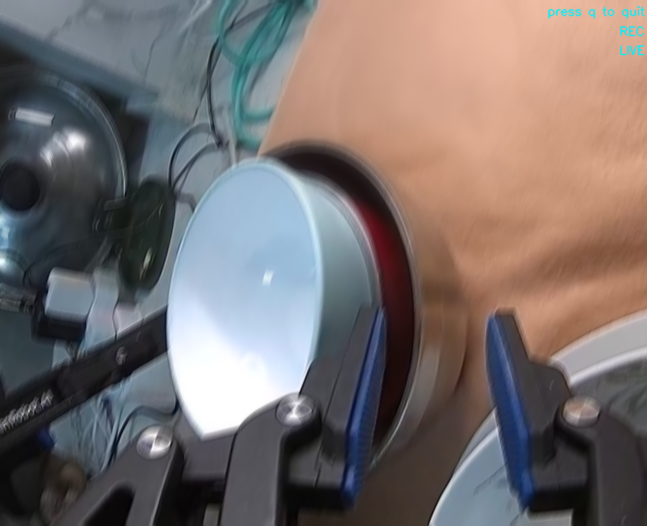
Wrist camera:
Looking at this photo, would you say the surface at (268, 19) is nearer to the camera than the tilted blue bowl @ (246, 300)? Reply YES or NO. NO
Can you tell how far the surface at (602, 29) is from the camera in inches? 6.4
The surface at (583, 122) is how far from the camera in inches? 6.6
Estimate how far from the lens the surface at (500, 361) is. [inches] 3.9
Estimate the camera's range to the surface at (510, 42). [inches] 7.8
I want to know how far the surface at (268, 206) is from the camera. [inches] 6.7
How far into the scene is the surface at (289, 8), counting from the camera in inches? 15.4
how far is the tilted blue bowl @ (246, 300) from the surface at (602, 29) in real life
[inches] 7.7
